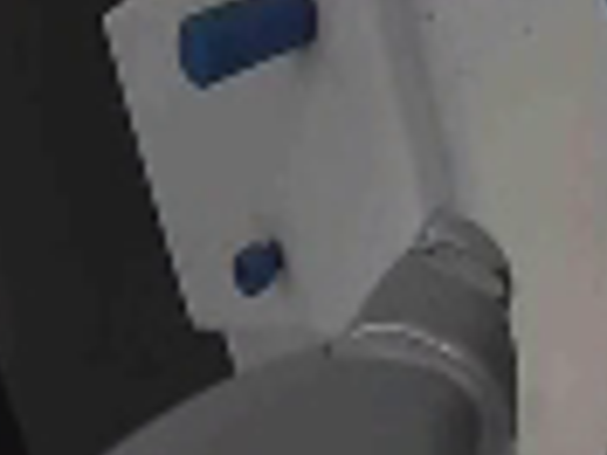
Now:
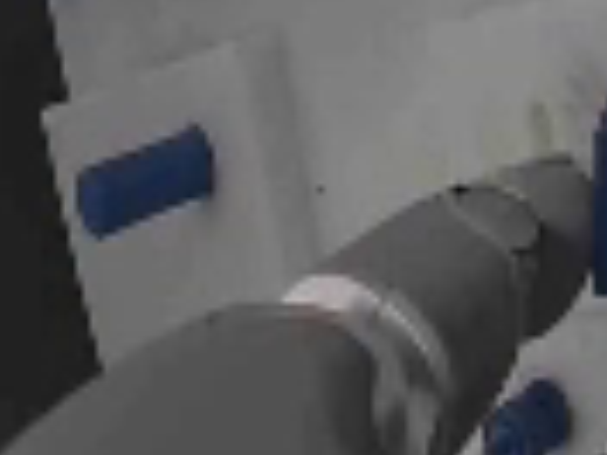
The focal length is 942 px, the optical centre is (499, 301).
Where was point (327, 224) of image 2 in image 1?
[439, 54]
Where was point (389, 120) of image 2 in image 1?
out of view
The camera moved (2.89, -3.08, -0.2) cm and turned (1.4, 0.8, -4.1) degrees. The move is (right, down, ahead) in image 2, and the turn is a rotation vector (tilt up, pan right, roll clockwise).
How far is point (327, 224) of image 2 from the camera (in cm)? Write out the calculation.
In image 1: (439, 54)
Lens distortion: too large to triangulate
Depth by eye: about 24.0 cm
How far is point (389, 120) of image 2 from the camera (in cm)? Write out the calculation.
In image 1: out of view, so can't triangulate
Depth by eye: about 21.2 cm
